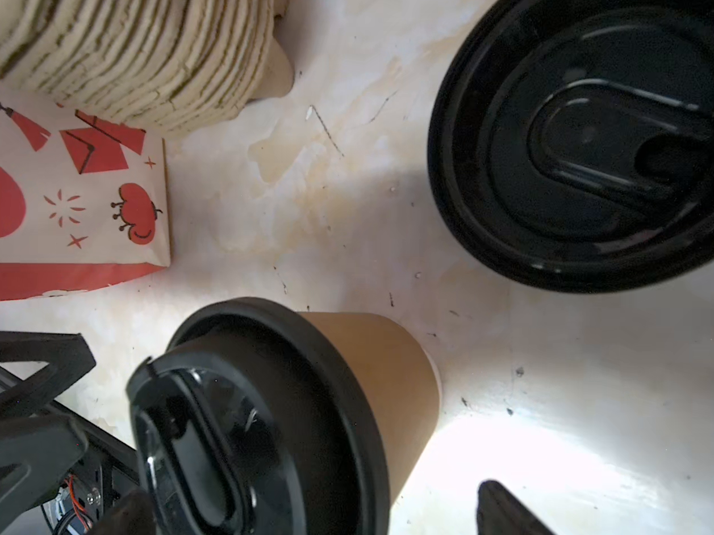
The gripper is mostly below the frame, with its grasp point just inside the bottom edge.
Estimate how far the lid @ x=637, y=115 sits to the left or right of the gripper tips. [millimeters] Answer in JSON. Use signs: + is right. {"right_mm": 93}
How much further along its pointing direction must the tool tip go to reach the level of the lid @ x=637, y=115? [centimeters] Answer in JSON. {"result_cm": 5.9}
